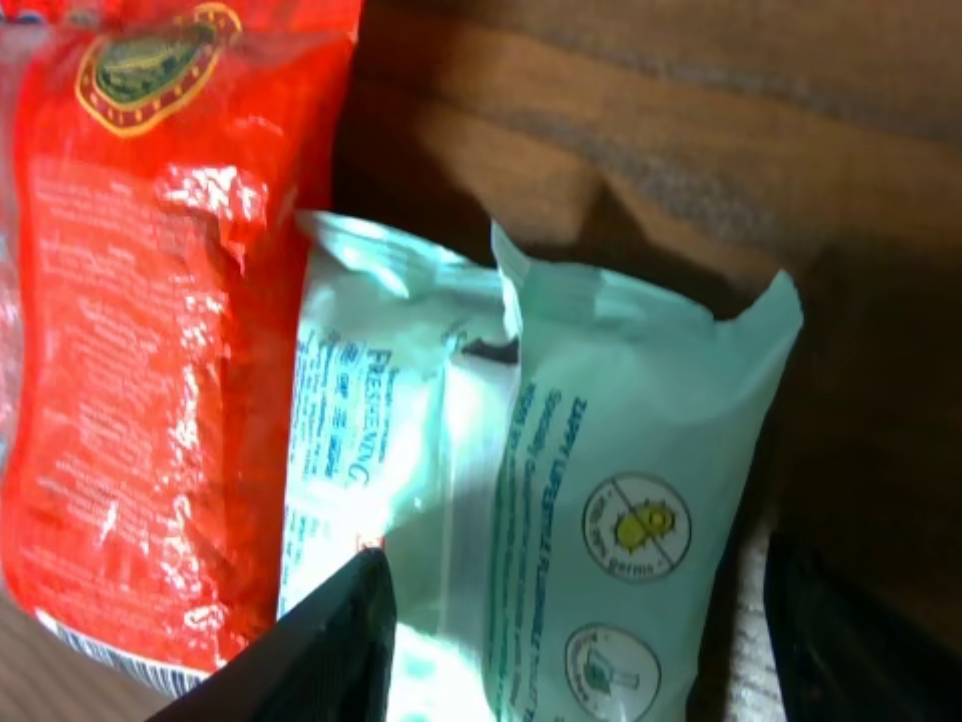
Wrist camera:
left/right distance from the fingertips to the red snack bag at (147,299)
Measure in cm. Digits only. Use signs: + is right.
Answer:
-6.6
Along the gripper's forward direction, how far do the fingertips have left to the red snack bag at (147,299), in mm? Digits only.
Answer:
25
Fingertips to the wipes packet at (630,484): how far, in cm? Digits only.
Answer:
2.7
